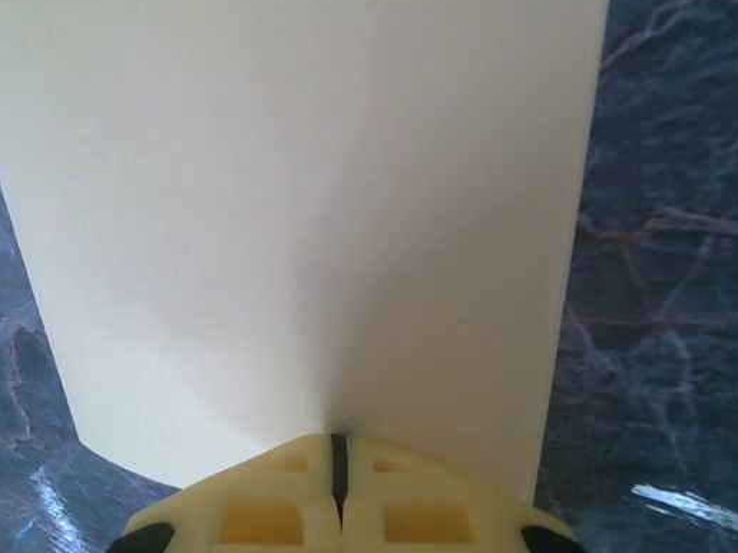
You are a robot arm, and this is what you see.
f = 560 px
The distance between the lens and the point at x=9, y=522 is 0.197m.
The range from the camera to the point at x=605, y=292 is 0.061m.
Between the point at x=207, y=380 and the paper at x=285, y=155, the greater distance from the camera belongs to the point at x=207, y=380.
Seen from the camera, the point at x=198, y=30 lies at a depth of 0.067m.
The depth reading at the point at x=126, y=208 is 0.088m.
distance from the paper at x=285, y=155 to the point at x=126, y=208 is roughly 0.034m
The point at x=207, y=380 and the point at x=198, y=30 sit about 0.060m from each other.
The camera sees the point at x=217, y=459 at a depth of 0.111m.
